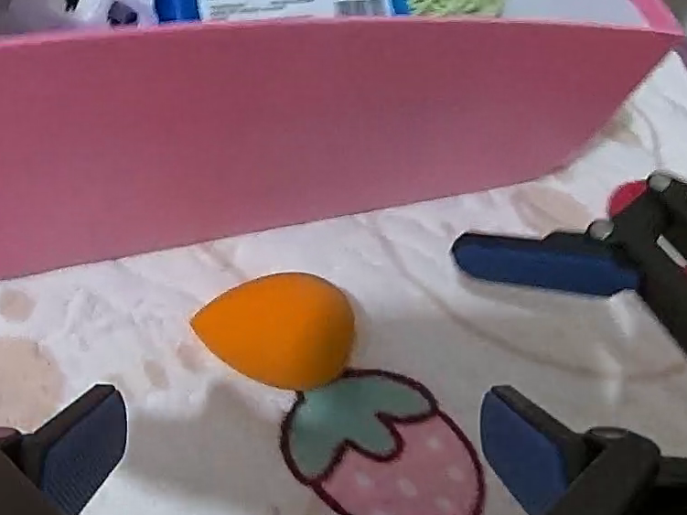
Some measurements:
A grasp on the orange egg-shaped sponge at (x=287, y=330) requires a jaw opening of about 3.6cm.
In the comparison between the pink box at (x=84, y=144) and the orange egg-shaped sponge at (x=287, y=330), the closer to the camera is the pink box.
The span of the orange egg-shaped sponge at (x=287, y=330) along its longest direction is 5.2cm.
